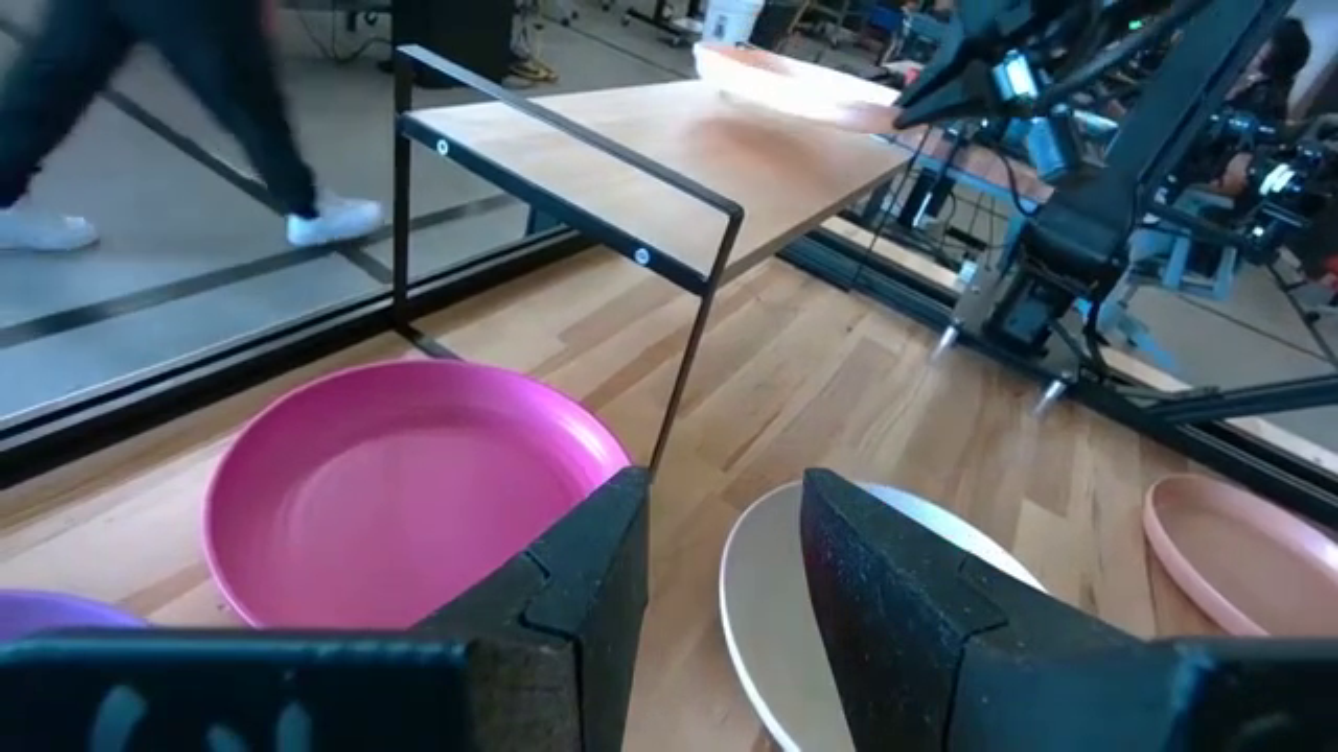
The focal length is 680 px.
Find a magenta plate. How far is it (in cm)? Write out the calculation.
Pixel: (402, 473)
Edge pixels: (228, 600), (530, 380)
Apparent span = √((530 - 228)² + (600 - 380)²) = 374 px
Physical span ≈ 18.7 cm
Depth = focal length × physical span / apparent span = 680 × 18.7 / 374 = 34.0 cm
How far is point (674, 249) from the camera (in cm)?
31.5
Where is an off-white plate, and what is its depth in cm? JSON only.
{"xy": [774, 638], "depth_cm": 33.5}
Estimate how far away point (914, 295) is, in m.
0.699
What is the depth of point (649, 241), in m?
0.316
